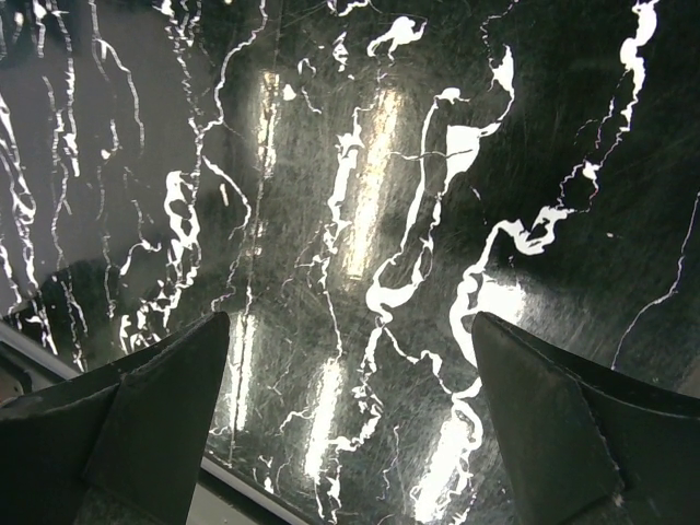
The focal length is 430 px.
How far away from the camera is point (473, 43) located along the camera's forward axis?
0.15m

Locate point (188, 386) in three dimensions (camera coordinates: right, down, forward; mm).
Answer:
(-44, 32, 114)

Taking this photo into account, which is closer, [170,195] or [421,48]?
[421,48]

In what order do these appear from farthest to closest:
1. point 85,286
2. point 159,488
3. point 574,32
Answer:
1. point 85,286
2. point 574,32
3. point 159,488

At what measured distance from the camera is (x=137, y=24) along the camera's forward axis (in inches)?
8.32

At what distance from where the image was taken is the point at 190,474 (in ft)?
0.38

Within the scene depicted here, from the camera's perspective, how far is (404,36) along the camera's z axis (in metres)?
0.16

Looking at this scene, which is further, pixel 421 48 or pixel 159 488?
pixel 421 48

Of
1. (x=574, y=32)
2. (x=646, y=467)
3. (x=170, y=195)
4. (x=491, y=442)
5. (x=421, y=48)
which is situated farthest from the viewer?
(x=170, y=195)

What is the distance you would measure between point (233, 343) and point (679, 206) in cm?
22.7

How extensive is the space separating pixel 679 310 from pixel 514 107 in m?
0.09

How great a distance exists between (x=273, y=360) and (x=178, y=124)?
0.14 meters

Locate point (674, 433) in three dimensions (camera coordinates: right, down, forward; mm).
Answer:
(43, 22, 56)

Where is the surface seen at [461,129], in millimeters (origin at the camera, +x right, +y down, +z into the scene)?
(40, -52, 161)

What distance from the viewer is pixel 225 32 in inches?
7.52

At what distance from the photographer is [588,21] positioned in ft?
0.44

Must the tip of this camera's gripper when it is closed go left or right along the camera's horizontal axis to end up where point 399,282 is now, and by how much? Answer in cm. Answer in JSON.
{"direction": "right", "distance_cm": 2.2}

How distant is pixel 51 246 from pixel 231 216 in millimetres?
181

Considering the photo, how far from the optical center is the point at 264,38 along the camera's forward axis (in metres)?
0.18

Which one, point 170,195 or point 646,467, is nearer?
point 646,467

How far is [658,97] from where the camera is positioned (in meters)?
0.13

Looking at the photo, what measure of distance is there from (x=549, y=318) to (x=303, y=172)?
12.3cm

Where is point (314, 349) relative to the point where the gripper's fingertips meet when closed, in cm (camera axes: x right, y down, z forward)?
(-2.0, 2.5, 8.3)

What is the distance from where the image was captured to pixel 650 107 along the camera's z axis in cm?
13.4

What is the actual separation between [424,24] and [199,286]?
18.4 centimetres

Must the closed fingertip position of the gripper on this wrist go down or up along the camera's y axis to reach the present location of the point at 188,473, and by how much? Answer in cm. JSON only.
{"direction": "down", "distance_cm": 3.6}

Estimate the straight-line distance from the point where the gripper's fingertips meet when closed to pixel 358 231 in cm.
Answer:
5.9
